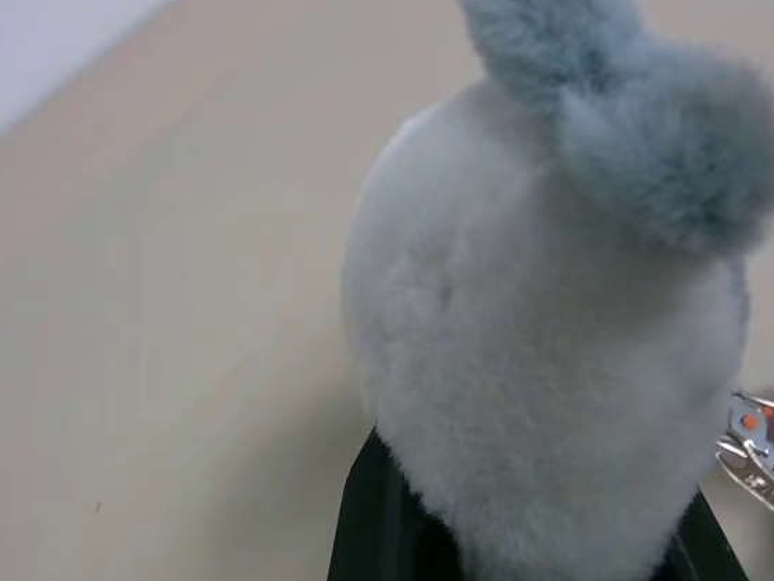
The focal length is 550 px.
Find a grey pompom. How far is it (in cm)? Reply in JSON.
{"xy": [549, 387], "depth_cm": 5.8}
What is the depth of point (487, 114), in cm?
6.7
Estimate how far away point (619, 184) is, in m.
0.054
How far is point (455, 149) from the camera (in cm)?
6.9
